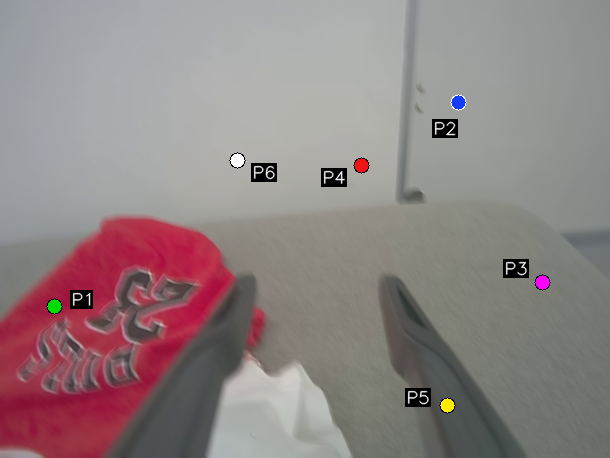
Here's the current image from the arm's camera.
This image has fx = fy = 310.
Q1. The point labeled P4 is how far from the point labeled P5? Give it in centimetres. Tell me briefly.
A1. 61.8 cm

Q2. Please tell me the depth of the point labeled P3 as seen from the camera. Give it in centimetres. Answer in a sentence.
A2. The camera is 33.2 cm from the point labeled P3.

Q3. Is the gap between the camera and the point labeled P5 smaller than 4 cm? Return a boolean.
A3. false

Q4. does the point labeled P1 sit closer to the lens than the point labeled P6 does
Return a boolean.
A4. true

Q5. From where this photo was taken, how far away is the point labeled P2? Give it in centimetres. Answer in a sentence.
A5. The camera is 64.3 cm from the point labeled P2.

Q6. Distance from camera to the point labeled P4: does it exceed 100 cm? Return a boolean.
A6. false

